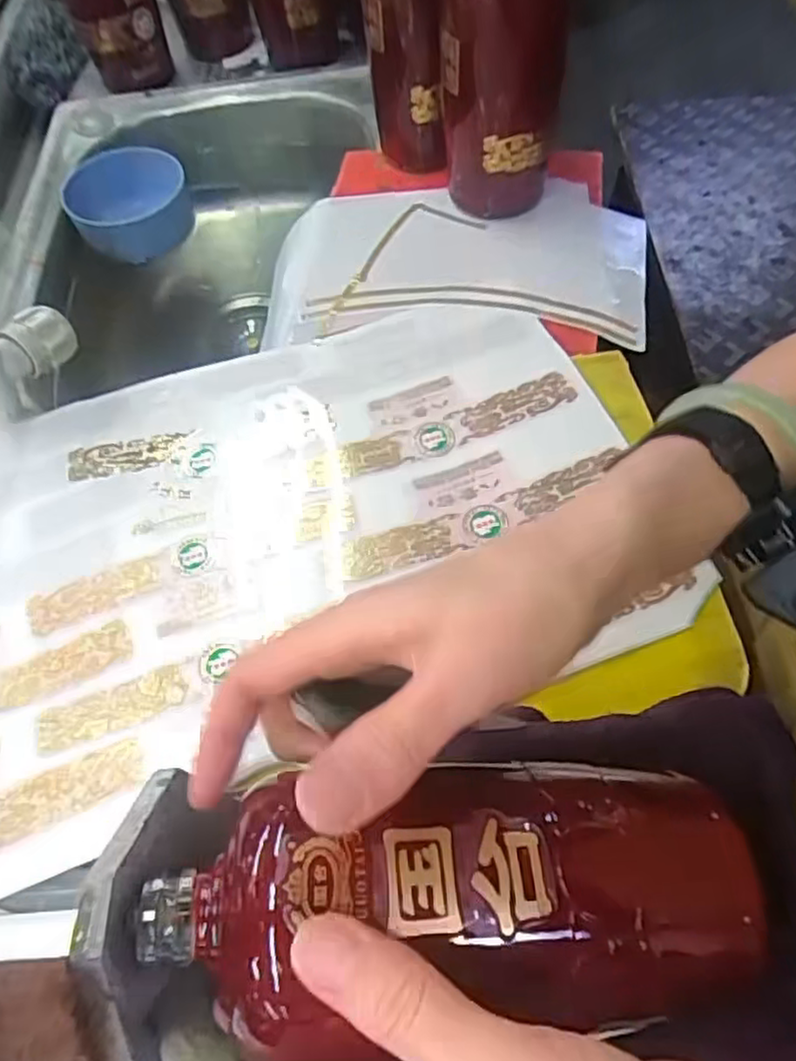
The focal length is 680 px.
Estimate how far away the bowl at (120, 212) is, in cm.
62.7
